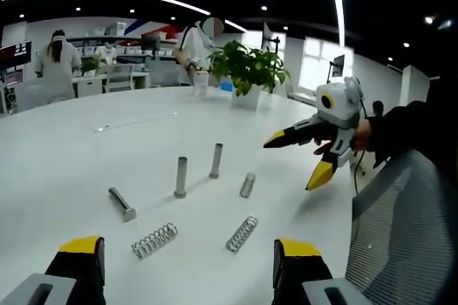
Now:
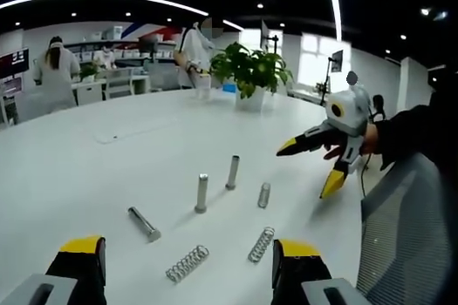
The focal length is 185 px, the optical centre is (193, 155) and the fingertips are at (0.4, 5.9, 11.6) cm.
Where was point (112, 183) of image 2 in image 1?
[98, 167]
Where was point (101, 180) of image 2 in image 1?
[89, 164]
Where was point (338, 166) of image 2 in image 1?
[326, 157]
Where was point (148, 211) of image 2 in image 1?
[128, 193]
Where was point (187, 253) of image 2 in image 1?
[157, 229]
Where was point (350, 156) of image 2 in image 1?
[339, 148]
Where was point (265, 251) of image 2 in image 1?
[246, 241]
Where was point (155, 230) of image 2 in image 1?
[131, 209]
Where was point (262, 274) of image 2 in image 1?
[242, 265]
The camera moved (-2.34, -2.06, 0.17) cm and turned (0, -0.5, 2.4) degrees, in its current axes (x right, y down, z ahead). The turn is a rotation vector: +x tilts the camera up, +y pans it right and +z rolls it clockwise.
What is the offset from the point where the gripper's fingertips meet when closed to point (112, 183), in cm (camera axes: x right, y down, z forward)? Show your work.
Match in image 1: (98, 167)
Lens distortion: too large to triangulate
Estimated depth ≈ 29.5 cm
Right of the camera ≈ -14.0 cm
Down from the camera ≈ 4.9 cm
From the fingertips = (right, down, depth) - fingertips = (-14.0, 4.9, 29.5) - (0.4, 5.9, 11.6) = (-14.4, -1.0, 17.9) cm
Would the fingertips close on that exact spot? no
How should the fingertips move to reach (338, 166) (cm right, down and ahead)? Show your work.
Match in image 1: (326, 157)
Lens distortion: too large to triangulate
Estimated depth ≈ 21.3 cm
Right of the camera ≈ 21.7 cm
Down from the camera ≈ 1.6 cm
From the fingertips = (right, down, depth) - fingertips = (21.7, 1.6, 21.3) - (0.4, 5.9, 11.6) = (21.3, -4.3, 9.7) cm
Would the fingertips close on that exact spot? no
